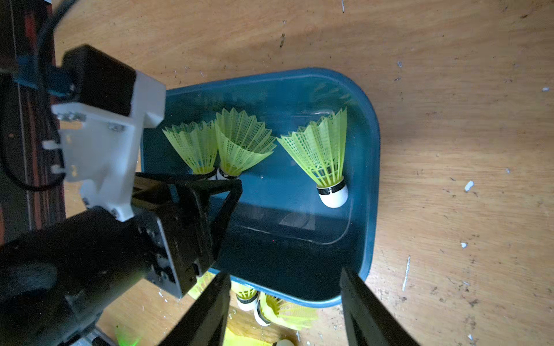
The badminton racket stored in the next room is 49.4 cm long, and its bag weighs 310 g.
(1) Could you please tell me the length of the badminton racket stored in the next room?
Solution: 49.4 cm
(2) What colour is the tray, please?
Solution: The tray is blue.
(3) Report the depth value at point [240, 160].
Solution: 19.3cm
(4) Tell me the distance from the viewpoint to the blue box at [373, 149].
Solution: 12.0cm
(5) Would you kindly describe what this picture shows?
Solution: A black gripper is over a blue tray holding three yellow-green shuttlecocks on a wooden surface, with more shuttlecocks lying just outside the tray.
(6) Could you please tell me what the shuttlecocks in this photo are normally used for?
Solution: Shuttlecocks are normally hit back and forth with rackets in badminton.
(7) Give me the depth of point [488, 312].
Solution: 15.1cm
